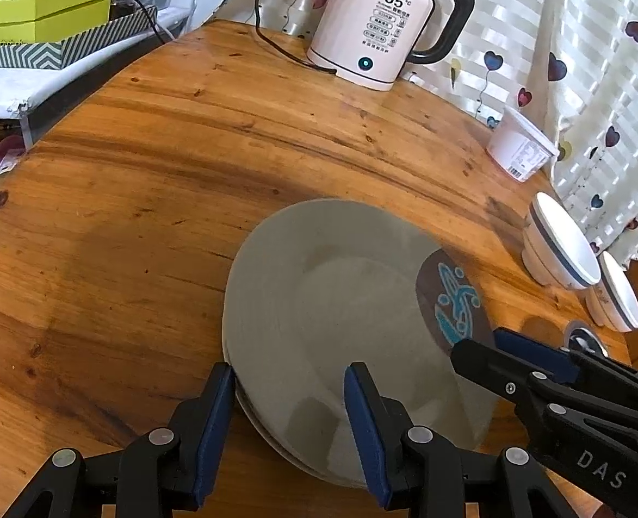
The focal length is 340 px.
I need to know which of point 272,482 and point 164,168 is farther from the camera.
Point 164,168 is farther.

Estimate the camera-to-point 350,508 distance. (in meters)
Looks like 0.120 m.

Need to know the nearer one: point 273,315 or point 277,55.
Going with point 273,315.

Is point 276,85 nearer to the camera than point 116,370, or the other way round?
Point 116,370 is closest.

